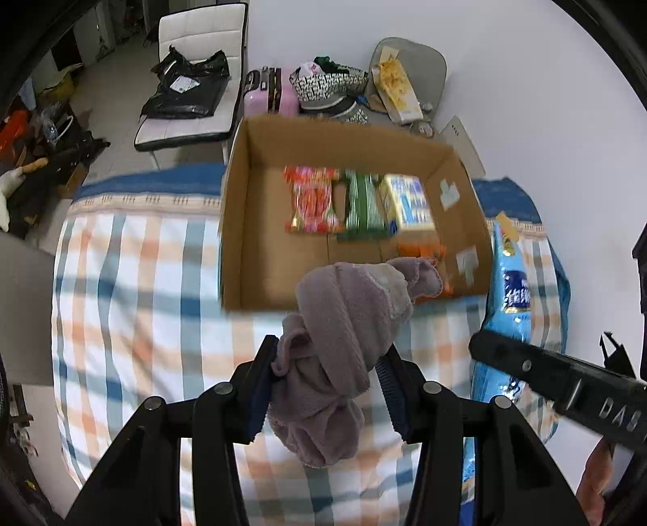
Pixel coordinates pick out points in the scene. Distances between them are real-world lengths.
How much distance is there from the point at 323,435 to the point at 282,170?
369 millimetres

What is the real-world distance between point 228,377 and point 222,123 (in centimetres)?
89.8

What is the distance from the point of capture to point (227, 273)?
23.4cm

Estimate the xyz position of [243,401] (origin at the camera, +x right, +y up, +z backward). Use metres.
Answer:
(-0.027, -0.041, -0.070)

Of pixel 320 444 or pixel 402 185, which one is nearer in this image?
pixel 320 444

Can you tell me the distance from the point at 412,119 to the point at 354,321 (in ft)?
3.65

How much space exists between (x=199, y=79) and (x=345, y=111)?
657 millimetres

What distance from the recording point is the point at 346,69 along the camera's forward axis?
85.5cm

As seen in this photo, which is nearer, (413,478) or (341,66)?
(413,478)

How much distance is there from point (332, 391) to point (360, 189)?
305mm

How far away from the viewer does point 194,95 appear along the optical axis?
2.340ft

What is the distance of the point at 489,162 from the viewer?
2.519 feet

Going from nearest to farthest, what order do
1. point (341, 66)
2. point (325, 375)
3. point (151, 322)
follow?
point (325, 375) → point (151, 322) → point (341, 66)

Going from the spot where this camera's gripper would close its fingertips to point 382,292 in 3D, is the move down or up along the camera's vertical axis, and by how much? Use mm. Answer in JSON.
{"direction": "up", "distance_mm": 28}

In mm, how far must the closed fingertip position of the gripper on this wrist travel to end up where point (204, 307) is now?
228

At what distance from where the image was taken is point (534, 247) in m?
0.45

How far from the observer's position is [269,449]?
25.6 centimetres

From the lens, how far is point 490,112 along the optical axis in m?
0.69

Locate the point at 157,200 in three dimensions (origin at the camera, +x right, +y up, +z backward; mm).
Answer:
(-267, 117, -316)

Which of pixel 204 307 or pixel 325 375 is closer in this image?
pixel 325 375

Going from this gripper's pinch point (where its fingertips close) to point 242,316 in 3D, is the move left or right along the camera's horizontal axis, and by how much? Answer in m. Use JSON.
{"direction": "left", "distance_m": 0.107}

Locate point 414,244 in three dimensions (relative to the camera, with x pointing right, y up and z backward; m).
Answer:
(0.142, 0.048, -0.385)

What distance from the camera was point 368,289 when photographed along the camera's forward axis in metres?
0.09

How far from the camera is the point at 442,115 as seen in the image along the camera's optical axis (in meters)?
0.99

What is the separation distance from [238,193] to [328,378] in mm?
267

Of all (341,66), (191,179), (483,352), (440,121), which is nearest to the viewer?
(483,352)

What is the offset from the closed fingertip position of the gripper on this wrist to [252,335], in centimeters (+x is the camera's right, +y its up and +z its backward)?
(-9.3, -4.1, -16.6)
